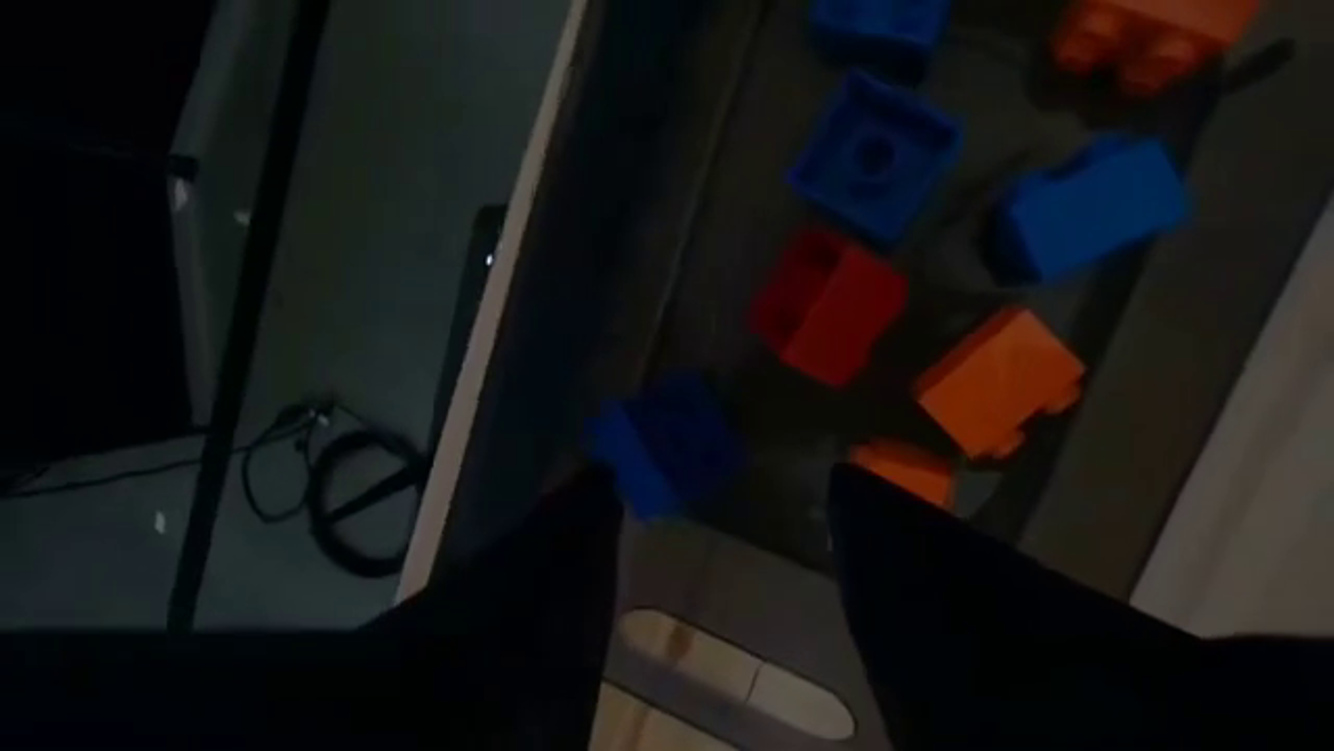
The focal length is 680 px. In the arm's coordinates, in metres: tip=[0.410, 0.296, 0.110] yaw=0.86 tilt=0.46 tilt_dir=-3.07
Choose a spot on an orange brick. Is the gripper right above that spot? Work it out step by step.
Orange brick: at (1007, 376)
Going straight down, the gripper lands at: (813, 438)
Error right in the image ≈ 0.047 m
Error up in the image ≈ 0.018 m
Image right, in the arm's axes = (cos(yaw), sin(yaw)) = (cos(0.86), sin(0.86)) = (0.652, 0.758)
Image up, in the arm's axes = (-sin(yaw), cos(yaw)) = (-0.758, 0.652)
Move = error right · image right + error up · image up = 0.047 · (0.652, 0.758) + 0.018 · (-0.758, 0.652) = (0.017, 0.047) m
Target = tip + move = (0.410, 0.296) + (0.017, 0.047) = (0.427, 0.343) m
Length of the move = √(0.017² + 0.047²) = 0.050 m
Lined up (within 0.02 m)? 0.050 ≥ 0.02, so no
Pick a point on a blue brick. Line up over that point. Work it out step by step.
Blue brick: at (882, 149)
Going straight down, the gripper lands at: (813, 438)
Error right in the image ≈ 0.020 m
Error up in the image ≈ 0.074 m
Image right, in the arm's axes = (cos(yaw), sin(yaw)) = (cos(0.86), sin(0.86)) = (0.652, 0.758)
Image up, in the arm's axes = (-sin(yaw), cos(yaw)) = (-0.758, 0.652)
Move = error right · image right + error up · image up = 0.020 · (0.652, 0.758) + 0.074 · (-0.758, 0.652) = (-0.043, 0.063) m
Target = tip + move = (0.410, 0.296) + (-0.043, 0.063) = (0.367, 0.359) m
Length of the move = √((-0.043)² + 0.063²) = 0.076 m
Lined up before the move (within 0.02 m)? 0.076 ≥ 0.02, so no
